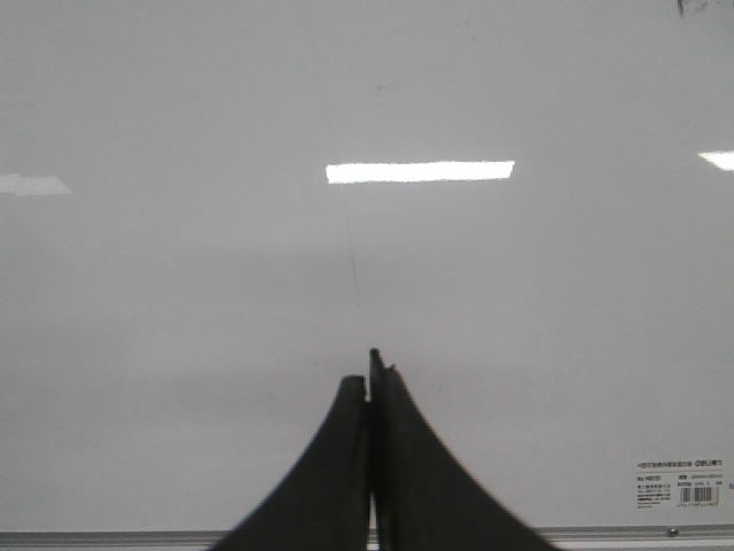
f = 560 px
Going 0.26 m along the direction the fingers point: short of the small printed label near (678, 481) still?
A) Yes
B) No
B)
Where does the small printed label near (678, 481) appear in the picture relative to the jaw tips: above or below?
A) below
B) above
A)
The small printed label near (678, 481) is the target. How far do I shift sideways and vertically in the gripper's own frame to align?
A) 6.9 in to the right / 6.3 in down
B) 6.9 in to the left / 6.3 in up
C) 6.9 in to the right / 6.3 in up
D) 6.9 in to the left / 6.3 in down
A)
